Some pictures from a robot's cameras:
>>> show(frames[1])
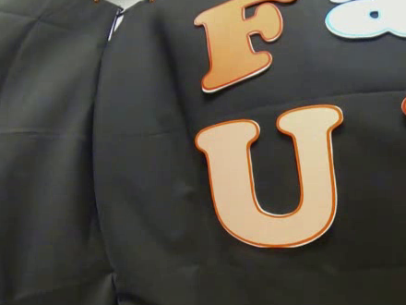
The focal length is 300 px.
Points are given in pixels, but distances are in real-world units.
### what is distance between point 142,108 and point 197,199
Estimated: 307 millimeters.

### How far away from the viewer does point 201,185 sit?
That's 674 millimeters.

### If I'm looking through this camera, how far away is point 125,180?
Its depth is about 733 millimeters.

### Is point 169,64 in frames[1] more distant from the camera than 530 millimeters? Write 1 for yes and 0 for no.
1

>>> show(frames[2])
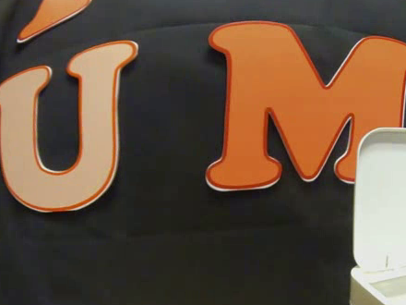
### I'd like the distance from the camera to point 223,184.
Its depth is about 469 millimeters.

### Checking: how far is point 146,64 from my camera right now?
Point 146,64 sits about 468 millimeters away.

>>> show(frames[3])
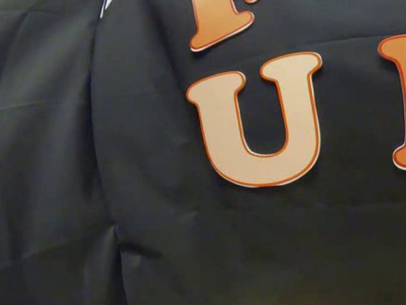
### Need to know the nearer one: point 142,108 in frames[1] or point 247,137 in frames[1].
That's point 247,137 in frames[1].

